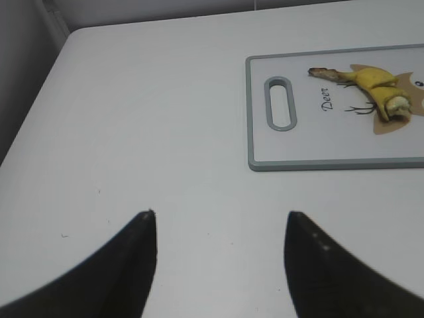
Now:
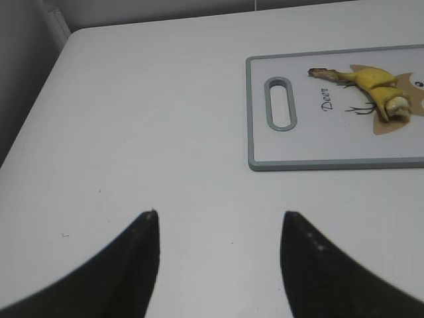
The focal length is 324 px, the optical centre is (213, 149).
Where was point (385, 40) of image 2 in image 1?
[385, 39]
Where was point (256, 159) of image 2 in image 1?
[255, 160]
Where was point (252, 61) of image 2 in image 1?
[251, 61]
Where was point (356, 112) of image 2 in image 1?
[356, 112]
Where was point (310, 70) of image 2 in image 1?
[310, 70]
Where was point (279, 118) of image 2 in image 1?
[279, 118]
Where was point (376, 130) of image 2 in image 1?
[376, 130]
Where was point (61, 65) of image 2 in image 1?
[60, 65]
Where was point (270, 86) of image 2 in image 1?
[270, 86]
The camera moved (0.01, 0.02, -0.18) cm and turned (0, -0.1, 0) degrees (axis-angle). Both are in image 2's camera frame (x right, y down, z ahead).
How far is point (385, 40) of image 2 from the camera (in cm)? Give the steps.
In image 1: (385, 39)
Lens distortion: small
Corrected for the turn = (385, 39) rotated by (0, 0.1, 0) degrees = (386, 39)
Disparity in x = 386 − 385 = 1 px, too small to triangulate
Depth ≈ 53.3 cm
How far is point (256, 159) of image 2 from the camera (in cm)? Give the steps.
In image 1: (255, 160)
Lens distortion: small
Corrected for the turn = (255, 160) rotated by (0, 0.1, 0) degrees = (256, 160)
Disparity in y = 160 − 159 = 1 px, too small to triangulate
Depth ≈ 41.7 cm
